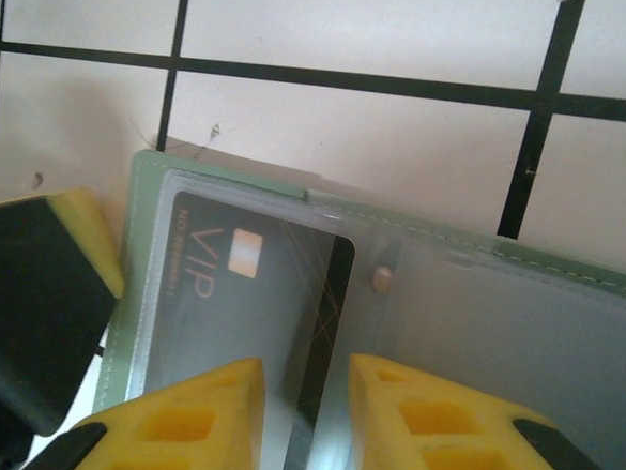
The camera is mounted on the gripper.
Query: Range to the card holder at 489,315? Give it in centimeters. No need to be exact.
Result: roughly 9 cm
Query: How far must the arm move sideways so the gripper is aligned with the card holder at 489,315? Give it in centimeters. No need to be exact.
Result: right: 4 cm
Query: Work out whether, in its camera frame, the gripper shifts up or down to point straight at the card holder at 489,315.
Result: up
